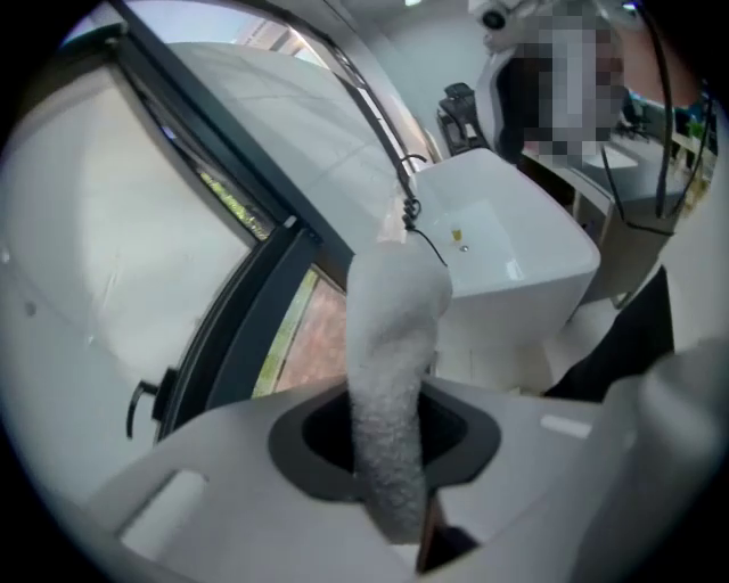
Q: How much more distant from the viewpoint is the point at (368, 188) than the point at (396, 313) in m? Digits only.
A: 0.833
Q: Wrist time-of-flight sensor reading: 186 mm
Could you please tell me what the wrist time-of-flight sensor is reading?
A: It reads 186 mm.
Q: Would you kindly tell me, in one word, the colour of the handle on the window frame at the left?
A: Black
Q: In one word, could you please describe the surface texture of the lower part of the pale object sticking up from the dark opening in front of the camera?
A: Bumpy
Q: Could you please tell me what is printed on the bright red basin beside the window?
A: The basin beside the window is actually white, not red, and no print is visible on it.
